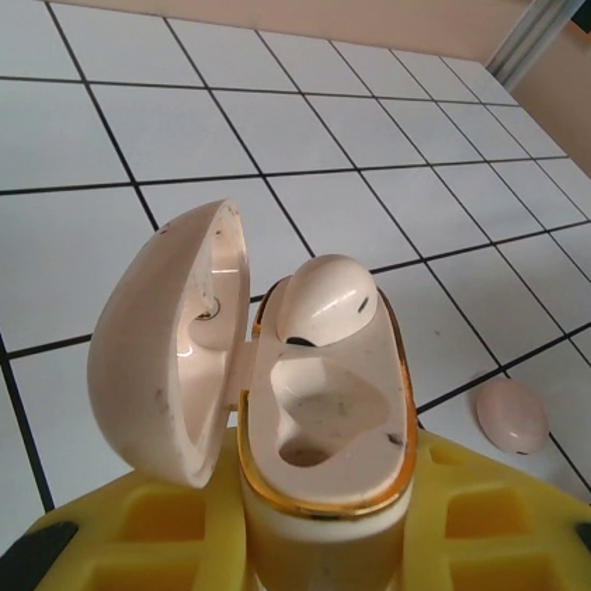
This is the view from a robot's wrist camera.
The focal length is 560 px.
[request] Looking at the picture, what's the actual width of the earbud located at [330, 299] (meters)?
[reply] 0.016 m.
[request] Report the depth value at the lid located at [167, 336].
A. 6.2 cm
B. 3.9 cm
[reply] A
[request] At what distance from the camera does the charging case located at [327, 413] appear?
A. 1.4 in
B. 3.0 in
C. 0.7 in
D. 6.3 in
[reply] B
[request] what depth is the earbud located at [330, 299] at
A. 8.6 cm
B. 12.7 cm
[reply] A
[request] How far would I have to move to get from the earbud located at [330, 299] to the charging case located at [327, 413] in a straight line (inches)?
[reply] 0.7 in.
